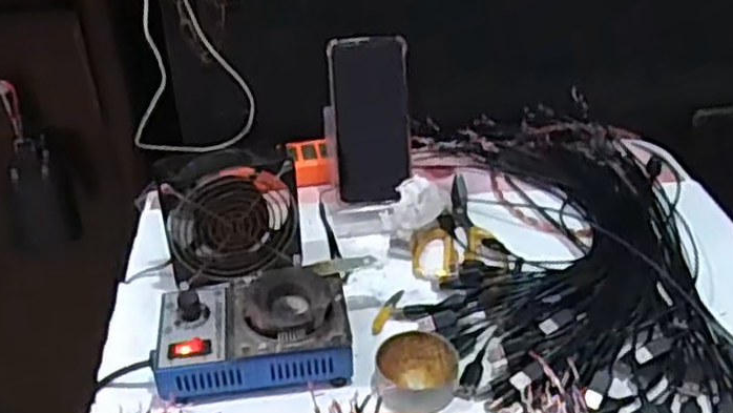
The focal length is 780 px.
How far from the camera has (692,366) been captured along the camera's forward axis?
2.012 ft

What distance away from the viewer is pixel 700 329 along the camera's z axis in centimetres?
64.4

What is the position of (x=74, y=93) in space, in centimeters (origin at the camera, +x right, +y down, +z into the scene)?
(-30.9, -12.0, 82.4)

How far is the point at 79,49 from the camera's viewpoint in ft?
2.633

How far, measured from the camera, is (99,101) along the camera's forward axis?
0.838 meters

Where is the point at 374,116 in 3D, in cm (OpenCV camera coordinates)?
(0.8, -9.0, 78.0)

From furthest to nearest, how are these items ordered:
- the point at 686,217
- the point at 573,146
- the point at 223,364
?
the point at 573,146
the point at 686,217
the point at 223,364

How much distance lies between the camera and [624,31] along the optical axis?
0.853 m

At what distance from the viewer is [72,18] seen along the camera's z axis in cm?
78.4

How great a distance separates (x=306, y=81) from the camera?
0.807 metres

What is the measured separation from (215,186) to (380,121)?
0.186m

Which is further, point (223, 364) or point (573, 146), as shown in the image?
point (573, 146)

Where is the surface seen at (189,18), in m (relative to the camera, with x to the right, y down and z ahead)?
(-0.178, -0.189, 0.781)

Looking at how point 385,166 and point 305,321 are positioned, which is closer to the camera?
point 305,321

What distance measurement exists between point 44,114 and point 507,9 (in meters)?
0.509

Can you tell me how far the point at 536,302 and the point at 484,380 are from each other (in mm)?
94

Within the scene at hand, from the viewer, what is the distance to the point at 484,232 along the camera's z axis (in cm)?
75.8

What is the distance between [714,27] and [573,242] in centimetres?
30.6

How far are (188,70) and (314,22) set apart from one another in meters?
0.144

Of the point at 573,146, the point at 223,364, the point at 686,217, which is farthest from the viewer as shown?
the point at 573,146

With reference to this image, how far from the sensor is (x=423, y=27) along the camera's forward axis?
0.844 m

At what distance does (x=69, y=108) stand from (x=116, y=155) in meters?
0.075
